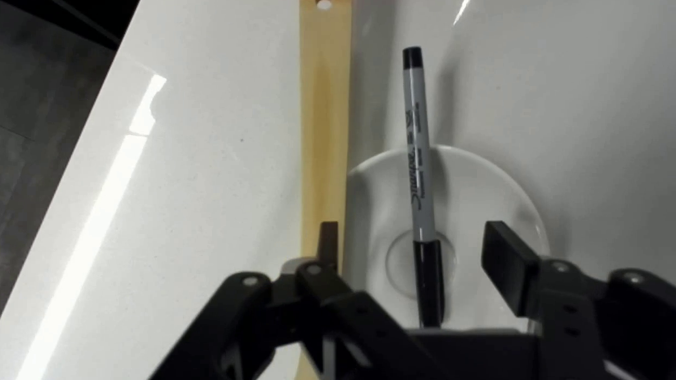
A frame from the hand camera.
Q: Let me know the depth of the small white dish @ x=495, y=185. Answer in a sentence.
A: Relative to the camera, the small white dish @ x=495, y=185 sits at a depth of 19.3cm.
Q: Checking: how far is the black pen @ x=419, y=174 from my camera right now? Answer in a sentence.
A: The camera sees the black pen @ x=419, y=174 at a depth of 18.3cm.
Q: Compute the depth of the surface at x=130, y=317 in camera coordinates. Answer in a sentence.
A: As far as I can tell, the surface at x=130, y=317 is 21.1cm from the camera.
